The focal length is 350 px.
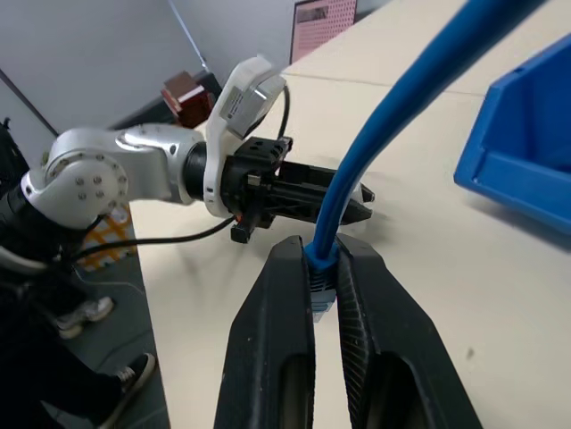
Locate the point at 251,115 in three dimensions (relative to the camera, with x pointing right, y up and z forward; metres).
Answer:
(-0.021, 0.066, 0.230)

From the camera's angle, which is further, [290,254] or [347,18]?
[347,18]

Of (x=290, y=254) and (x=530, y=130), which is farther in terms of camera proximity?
(x=530, y=130)

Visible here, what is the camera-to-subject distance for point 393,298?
0.068 m

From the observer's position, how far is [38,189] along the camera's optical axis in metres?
0.240

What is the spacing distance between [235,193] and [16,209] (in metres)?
0.155

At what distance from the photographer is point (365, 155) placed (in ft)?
0.210

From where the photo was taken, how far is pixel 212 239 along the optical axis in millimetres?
349

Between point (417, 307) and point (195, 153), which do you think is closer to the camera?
point (417, 307)

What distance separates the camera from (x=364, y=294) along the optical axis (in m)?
0.069

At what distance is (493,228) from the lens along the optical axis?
22.8 centimetres

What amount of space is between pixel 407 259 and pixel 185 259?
20.9 cm

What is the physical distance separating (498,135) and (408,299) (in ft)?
0.640

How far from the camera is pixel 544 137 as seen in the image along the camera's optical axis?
0.753 ft

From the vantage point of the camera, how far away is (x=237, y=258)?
31.4cm

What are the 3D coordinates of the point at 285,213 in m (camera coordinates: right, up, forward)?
(0.002, 0.002, 0.252)

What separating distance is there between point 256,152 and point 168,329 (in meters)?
0.158

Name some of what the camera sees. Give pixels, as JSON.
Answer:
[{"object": "cable", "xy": [402, 97]}]
